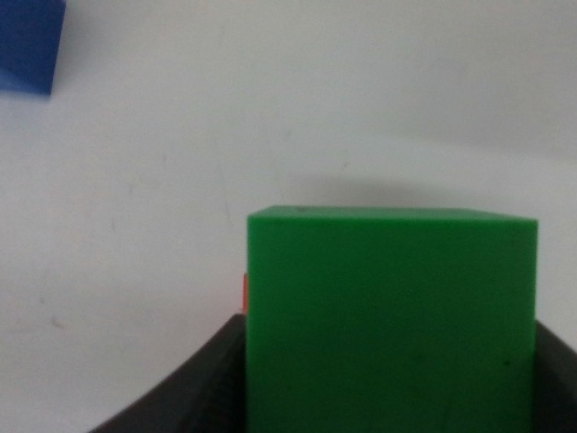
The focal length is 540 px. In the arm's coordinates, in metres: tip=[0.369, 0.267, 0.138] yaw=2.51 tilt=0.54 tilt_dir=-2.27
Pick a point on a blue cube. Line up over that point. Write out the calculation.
Blue cube: at (12, 28)
Going straight down, the gripper lands at: (373, 366)
Error right in the image: about -0.138 m
Error up in the image: about 0.126 m
Image right, in the arm's axes = (cos(yaw), sin(yaw)) = (cos(2.51), sin(2.51)) = (-0.807, 0.590)
Image up, in the arm's axes = (-sin(yaw), cos(yaw)) = (-0.590, -0.807)
Move = error right * image right + error up * image up = -0.138 * (-0.807, 0.590) + 0.126 * (-0.590, -0.807) = (0.037, -0.183) m
Goal = tip + move = (0.369, 0.267) + (0.037, -0.183) = (0.406, 0.084) m
Distance to move = sqrt(0.037^2 + (-0.183)^2) = 0.187 m
Already lined up (within 0.02 m)? 0.187 >= 0.02, so no
